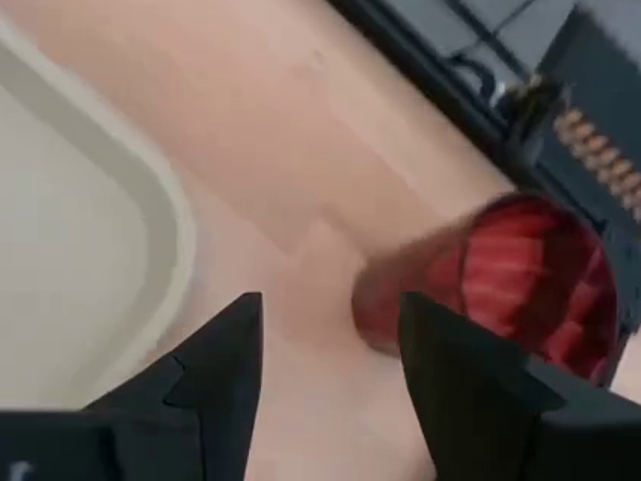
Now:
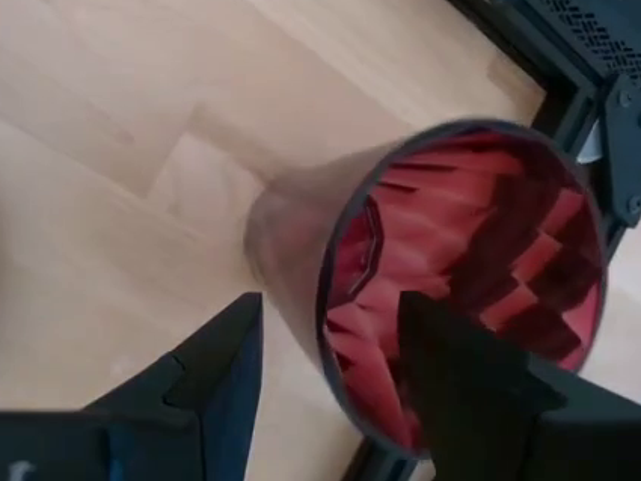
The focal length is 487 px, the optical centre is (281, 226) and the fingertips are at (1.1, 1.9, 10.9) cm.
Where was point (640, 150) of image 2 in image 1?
[631, 276]
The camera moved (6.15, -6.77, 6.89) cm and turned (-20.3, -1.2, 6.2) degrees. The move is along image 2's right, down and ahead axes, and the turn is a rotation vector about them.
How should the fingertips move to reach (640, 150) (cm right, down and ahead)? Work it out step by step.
In image 1: (631, 276)
Lens distortion: small
With the camera's turn undone = (631, 276) rotated by (20.3, 1.2, -6.2) degrees = (656, 58)
Shift in y = 58 - 150 = -92 px
Pixels from centre = 58 - 226 = -168 px
Depth = (focal length · move down - pixels from centre · move ahead) / shift = (487 · (-6.77) - (-168) · 6.89) / (-92) = (-3296.99 - (-1157.52)) / (-92) = -2139.47 / (-92) = 23.3 cm
Right of the camera ≈ 17.4 cm
Down from the camera ≈ -3.7 cm
Offset = (right, down, depth) - fingertips = (17.4, -3.7, 23.3) - (1.1, 1.9, 10.9) = (16.3, -5.6, 12.4) cm
Would closing now pinch that exact spot? no
